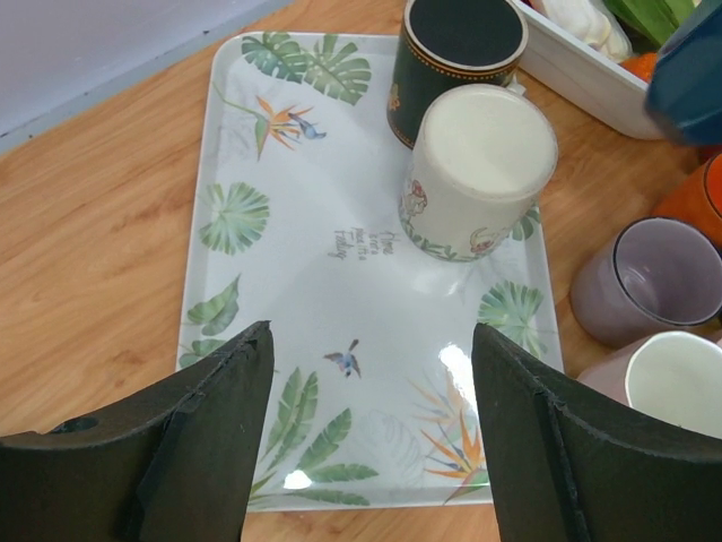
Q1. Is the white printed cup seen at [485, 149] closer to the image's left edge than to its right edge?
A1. no

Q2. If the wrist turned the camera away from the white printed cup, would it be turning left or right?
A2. left

